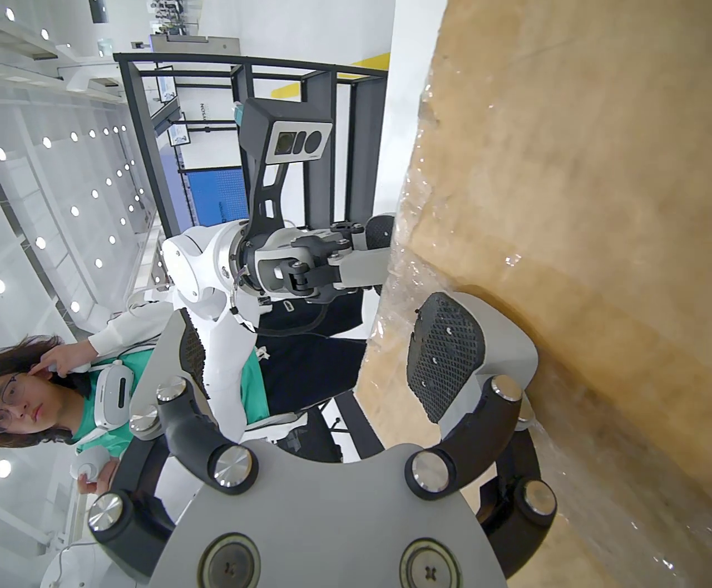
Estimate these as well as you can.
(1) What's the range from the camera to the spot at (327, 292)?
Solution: I'd estimate 183 millimeters.
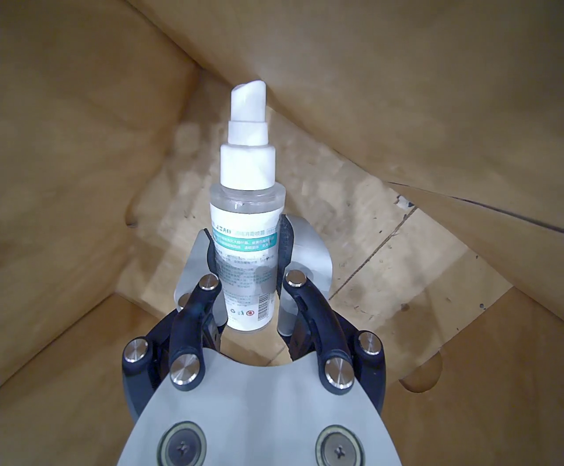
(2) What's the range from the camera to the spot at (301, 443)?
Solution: I'd estimate 71 millimeters.
